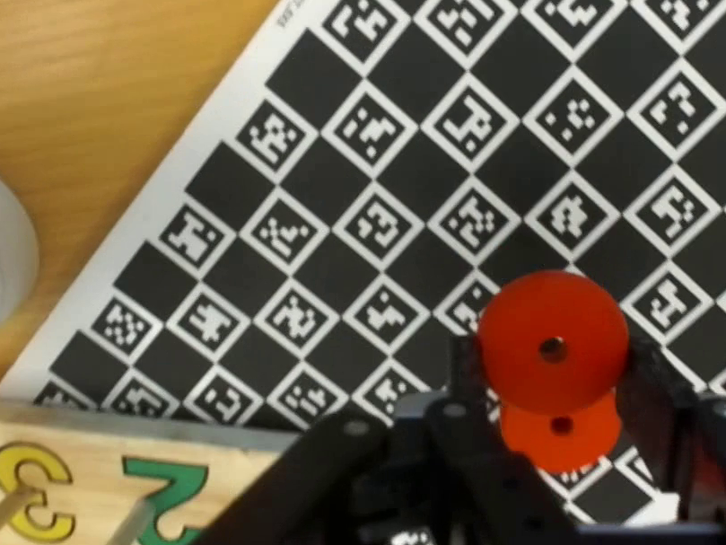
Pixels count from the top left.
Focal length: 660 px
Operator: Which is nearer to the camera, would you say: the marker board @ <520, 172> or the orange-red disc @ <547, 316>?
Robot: the orange-red disc
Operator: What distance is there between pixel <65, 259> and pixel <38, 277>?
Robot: 1.2 centimeters
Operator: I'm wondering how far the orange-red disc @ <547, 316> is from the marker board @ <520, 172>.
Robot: 4.7 centimeters
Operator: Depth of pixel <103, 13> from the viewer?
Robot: 19.2 centimeters
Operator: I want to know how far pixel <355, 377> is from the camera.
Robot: 21.2 centimeters
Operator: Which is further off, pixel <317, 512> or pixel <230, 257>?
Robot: pixel <230, 257>
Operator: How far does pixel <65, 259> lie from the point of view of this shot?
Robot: 22.1 centimeters
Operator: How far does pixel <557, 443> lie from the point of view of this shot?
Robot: 19.5 centimeters
